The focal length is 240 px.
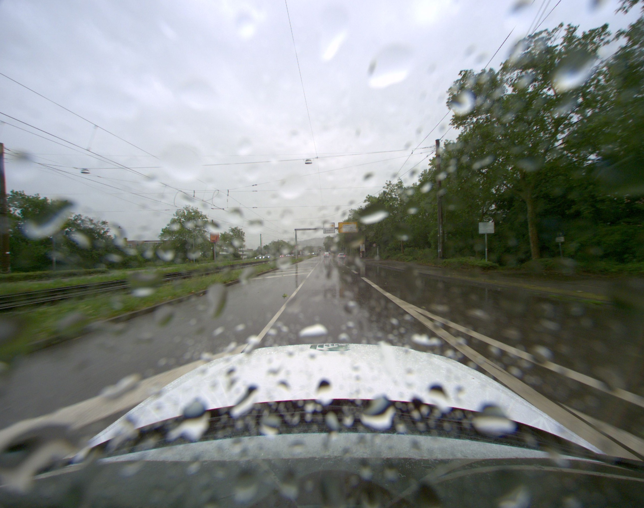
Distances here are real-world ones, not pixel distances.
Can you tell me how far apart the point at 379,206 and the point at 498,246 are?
15029 millimetres

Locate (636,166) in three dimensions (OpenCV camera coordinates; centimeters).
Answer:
(2159, -593, 1677)

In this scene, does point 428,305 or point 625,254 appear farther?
point 625,254

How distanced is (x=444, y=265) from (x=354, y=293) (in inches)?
1057

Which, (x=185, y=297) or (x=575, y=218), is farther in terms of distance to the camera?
(x=575, y=218)

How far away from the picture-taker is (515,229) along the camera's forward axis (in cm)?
2222

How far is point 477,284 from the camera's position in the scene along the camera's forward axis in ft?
36.4

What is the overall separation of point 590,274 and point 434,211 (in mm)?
20517

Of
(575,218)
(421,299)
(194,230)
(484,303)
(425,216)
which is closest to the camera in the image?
(484,303)

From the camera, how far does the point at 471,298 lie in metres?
7.81

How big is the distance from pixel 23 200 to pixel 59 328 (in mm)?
49872

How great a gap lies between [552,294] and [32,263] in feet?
174

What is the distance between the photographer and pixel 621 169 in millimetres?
19639

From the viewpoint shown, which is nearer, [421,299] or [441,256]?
[421,299]

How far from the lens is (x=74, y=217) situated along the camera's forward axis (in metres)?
37.9

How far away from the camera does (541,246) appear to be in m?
19.6

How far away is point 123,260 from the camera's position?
43410 millimetres

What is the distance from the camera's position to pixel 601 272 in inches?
524

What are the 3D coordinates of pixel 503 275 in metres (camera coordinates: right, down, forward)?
(9.87, 1.28, 13.43)

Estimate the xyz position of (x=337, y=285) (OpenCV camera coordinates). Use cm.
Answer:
(202, 623, 4607)

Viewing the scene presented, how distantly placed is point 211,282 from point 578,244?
21.3 m

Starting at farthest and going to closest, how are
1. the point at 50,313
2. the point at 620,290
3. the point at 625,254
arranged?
the point at 625,254 > the point at 620,290 > the point at 50,313

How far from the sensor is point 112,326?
17.0 feet
